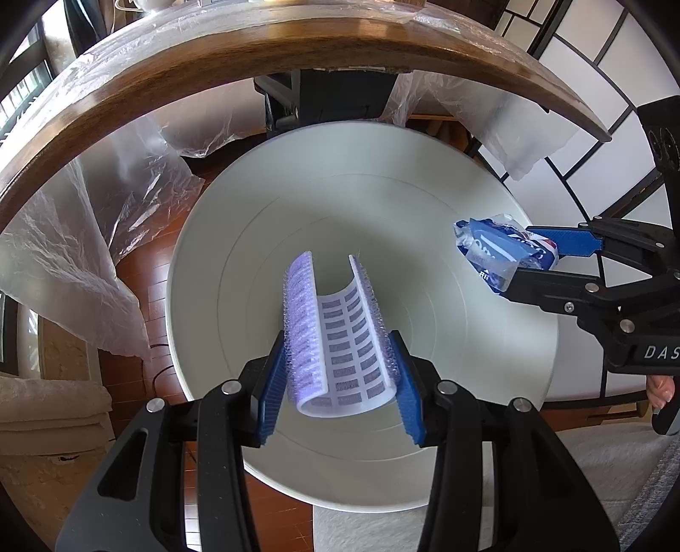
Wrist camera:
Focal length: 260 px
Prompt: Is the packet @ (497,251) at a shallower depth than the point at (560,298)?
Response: no

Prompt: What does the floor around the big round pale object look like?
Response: The floor on the left is reddish-brown and looks like wood, while the right side has white panels with dark lines.

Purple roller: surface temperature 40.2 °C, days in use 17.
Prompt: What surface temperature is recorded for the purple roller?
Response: The recorded surface temperature of the purple roller is 40.2 °C.

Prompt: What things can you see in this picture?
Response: I can see a purple hair roller, a crumpled blue and white packet, black grippers with blue tips, a large round pale surface, a curved wooden edge and clear plastic sheeting.

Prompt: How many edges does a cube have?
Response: A cube has 12 edges.

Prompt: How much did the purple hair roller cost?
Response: The photo gives no way to tell what the hair roller cost.

